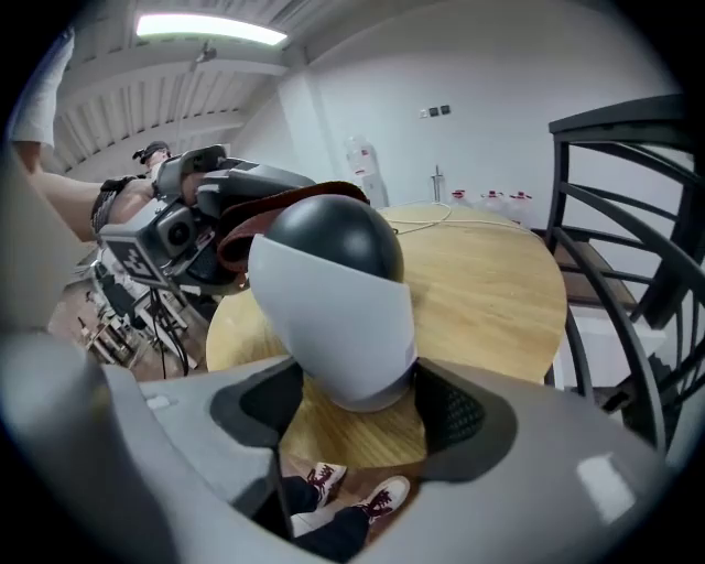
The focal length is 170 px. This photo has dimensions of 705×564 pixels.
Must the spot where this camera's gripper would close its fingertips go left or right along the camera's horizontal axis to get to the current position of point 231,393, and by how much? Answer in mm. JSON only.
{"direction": "left", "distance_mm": 38}

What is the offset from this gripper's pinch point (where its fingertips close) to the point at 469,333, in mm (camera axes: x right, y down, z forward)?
(92, -11, 2)

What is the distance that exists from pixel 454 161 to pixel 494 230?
1.697m

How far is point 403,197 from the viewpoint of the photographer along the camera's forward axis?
1.810 m

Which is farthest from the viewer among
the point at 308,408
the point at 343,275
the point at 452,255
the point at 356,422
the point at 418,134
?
the point at 418,134

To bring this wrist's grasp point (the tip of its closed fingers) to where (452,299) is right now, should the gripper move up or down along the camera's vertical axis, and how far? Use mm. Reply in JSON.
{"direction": "up", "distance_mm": 33}

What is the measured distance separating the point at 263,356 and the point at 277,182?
149mm

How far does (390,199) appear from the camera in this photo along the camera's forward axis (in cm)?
190.6

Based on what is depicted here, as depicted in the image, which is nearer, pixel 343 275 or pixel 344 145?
pixel 343 275

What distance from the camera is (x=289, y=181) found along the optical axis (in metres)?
0.109

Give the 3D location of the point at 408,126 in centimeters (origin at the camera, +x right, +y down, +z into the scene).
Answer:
(51.6, -154.9, 130.7)

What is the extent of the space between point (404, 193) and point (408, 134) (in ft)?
2.104

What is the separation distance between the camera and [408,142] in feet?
4.645

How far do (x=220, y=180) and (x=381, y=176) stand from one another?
205.3 centimetres

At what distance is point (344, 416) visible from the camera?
0.083 meters

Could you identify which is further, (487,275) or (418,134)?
(418,134)

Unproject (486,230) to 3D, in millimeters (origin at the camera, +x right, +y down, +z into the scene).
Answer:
(211, -77, 227)

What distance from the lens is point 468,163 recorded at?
1244 mm

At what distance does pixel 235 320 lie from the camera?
0.644 feet

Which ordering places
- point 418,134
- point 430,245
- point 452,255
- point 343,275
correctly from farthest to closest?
point 418,134 > point 430,245 > point 452,255 > point 343,275

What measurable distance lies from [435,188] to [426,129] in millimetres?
624

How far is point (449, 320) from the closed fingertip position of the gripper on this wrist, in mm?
86

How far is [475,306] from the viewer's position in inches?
4.93

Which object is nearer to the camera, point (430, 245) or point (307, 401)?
point (307, 401)

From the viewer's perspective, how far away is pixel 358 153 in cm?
154.3

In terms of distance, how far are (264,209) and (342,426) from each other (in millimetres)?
149

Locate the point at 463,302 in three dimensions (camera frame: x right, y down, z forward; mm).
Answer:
(94, 22, 133)
